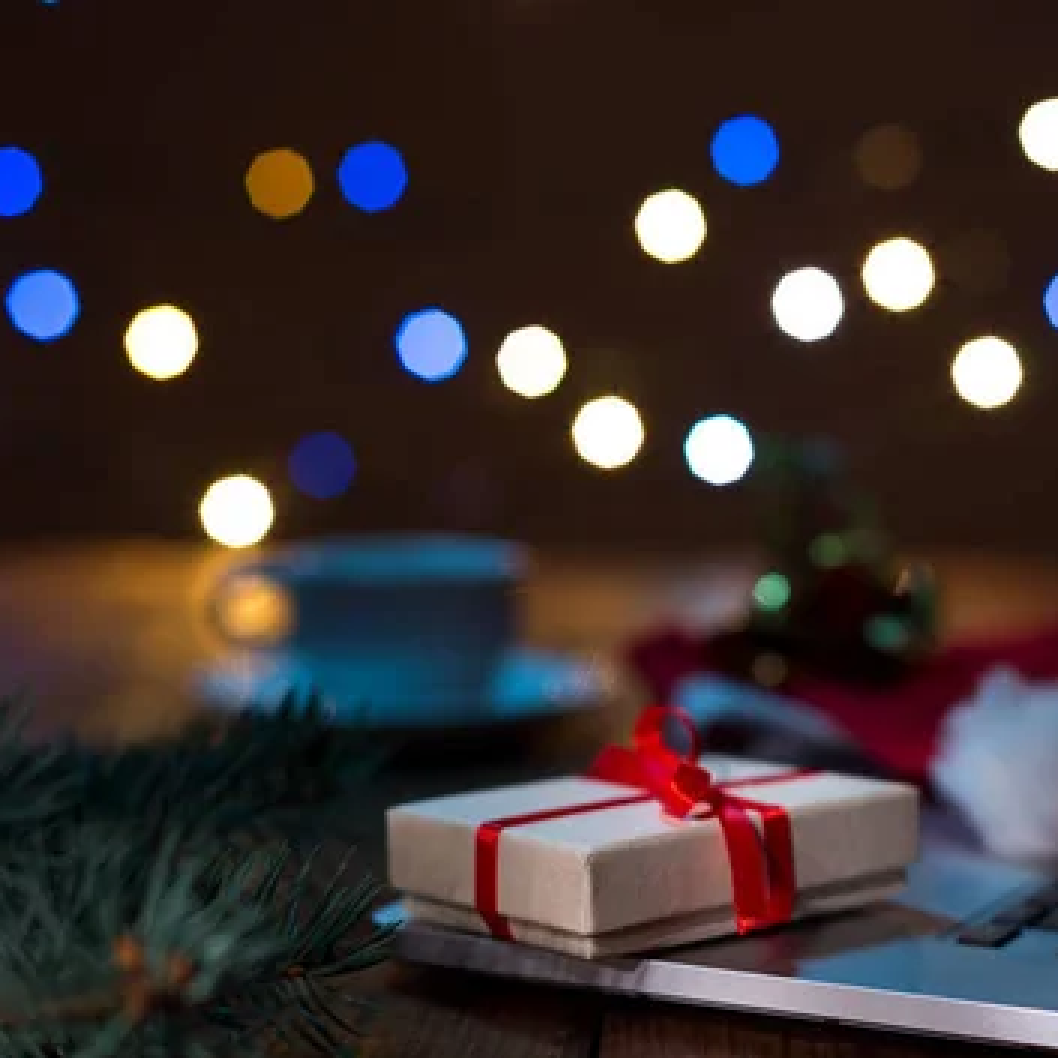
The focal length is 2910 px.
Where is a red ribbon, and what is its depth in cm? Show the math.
Pixel: (681, 804)
Edge pixels: (484, 822), (789, 828)
Apparent size = √((789 - 484)² + (828 - 822)²) = 305 px
Real size ≈ 7.6 cm
Depth = focal length × real size / apparent size = 2910 × 7.6 / 305 = 72.5 cm
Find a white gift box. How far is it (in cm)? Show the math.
Pixel: (639, 855)
Edge pixels: (394, 873), (915, 837)
Apparent size = √((915 - 394)² + (873 - 837)²) = 522 px
Real size ≈ 12.7 cm
Depth = focal length × real size / apparent size = 2910 × 12.7 / 522 = 70.8 cm
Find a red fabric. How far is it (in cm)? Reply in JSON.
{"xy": [1047, 657], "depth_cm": 109.5}
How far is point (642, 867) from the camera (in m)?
0.692
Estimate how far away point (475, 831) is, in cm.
70.4
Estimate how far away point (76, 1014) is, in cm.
60.1
